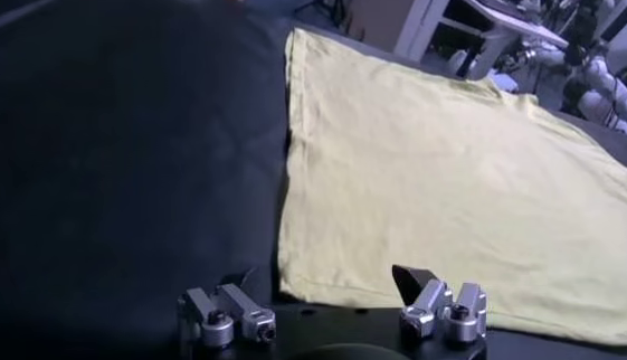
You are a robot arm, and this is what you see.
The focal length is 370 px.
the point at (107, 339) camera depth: 18.7 centimetres
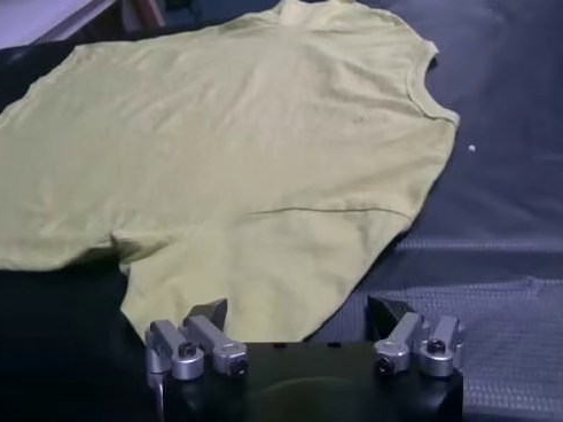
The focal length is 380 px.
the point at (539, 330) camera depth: 20.3 centimetres
